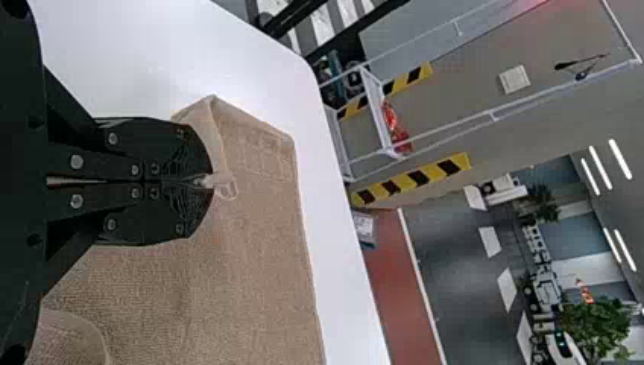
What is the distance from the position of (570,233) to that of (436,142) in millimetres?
12447

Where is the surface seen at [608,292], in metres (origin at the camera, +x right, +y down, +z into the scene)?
(9.205, 3.591, 10.478)

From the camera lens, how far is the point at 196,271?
0.264m

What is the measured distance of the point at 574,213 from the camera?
11.244 m

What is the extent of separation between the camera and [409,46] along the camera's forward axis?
7.017ft

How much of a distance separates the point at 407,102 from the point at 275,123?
181.0cm

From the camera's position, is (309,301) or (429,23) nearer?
(309,301)

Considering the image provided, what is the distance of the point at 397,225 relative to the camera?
9.498 feet

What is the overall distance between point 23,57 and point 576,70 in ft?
6.829

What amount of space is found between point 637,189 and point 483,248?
3666mm

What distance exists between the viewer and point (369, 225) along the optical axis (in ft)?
6.814

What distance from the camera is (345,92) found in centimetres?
238.7

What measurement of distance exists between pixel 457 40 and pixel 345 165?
1022 millimetres

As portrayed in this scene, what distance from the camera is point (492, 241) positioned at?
6.752 m

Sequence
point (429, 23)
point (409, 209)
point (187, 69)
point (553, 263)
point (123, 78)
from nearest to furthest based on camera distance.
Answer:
point (123, 78) < point (187, 69) < point (429, 23) < point (409, 209) < point (553, 263)

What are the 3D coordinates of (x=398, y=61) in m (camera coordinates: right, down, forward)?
(0.506, -0.791, 2.172)

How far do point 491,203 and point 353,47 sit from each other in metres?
7.078

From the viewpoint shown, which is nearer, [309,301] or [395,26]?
[309,301]

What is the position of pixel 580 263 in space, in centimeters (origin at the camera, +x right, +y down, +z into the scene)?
(874.8, 279.7, 1100.1)

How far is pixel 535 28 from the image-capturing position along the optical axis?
1.732m

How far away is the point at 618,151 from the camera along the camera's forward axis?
6.436m

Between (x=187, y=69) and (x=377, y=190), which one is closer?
(x=187, y=69)

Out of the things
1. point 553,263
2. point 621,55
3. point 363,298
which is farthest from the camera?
point 553,263
